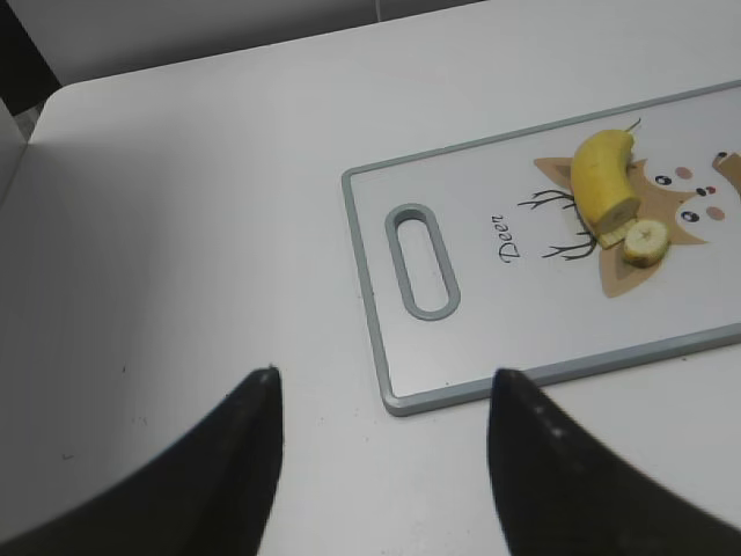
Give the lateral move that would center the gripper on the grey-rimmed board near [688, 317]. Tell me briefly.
Something like 18.9cm to the right.
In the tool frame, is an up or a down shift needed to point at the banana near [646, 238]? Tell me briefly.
It's down in the gripper's frame.
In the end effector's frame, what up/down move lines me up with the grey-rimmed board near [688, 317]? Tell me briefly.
It's 8.3cm down.
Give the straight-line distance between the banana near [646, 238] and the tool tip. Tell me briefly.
Around 31.9cm to the banana near [646, 238].
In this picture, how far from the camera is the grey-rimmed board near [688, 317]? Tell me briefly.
Roughly 35.2cm from the viewpoint.
